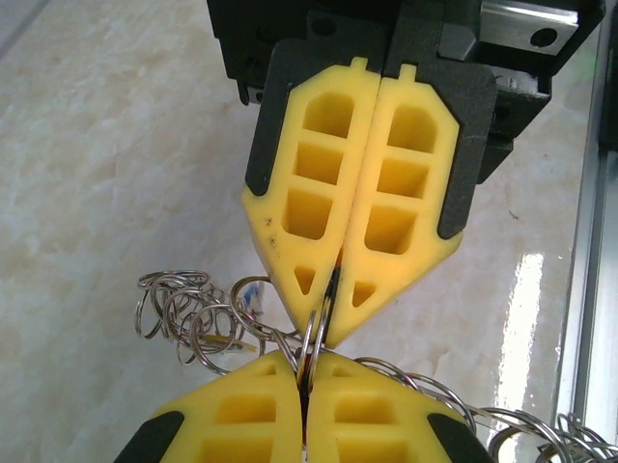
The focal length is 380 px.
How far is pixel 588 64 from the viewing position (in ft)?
1.254

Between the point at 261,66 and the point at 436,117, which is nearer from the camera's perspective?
the point at 436,117

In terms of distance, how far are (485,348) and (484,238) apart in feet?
0.304

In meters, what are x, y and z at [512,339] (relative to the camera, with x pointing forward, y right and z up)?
(0.291, 0.162, -0.081)

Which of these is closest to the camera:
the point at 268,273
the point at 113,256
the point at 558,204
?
the point at 268,273

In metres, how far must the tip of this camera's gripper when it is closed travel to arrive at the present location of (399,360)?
0.225

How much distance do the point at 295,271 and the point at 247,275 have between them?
26.0 cm

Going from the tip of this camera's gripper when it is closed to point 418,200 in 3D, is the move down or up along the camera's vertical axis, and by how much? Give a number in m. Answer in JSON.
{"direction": "up", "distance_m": 0.042}

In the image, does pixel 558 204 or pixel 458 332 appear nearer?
pixel 458 332

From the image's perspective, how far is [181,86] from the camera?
17.46 inches

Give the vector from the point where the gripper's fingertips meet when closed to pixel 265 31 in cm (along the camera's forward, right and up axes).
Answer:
(1.4, -1.1, 9.2)

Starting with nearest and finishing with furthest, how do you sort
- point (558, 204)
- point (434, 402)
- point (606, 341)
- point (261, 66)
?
point (434, 402)
point (261, 66)
point (606, 341)
point (558, 204)

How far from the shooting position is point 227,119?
41.4cm

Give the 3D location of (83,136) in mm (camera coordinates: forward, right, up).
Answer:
(432, -251, 113)

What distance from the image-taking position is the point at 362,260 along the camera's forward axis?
85 mm

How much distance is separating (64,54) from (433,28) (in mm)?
564

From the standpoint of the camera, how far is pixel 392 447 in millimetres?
60

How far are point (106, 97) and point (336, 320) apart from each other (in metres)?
0.476

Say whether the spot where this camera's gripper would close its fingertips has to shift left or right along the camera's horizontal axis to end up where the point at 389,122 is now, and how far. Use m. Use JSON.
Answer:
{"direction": "right", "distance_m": 0.019}

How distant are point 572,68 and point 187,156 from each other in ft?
1.334

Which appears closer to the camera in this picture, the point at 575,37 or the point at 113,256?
the point at 575,37

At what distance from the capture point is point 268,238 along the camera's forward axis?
0.087 metres

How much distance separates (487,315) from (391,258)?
0.257m

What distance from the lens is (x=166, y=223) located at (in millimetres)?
373

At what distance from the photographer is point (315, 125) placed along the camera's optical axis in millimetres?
94

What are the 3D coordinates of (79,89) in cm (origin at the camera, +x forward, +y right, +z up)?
(46.4, -27.5, 18.0)

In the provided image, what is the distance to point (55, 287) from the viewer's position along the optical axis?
360 millimetres
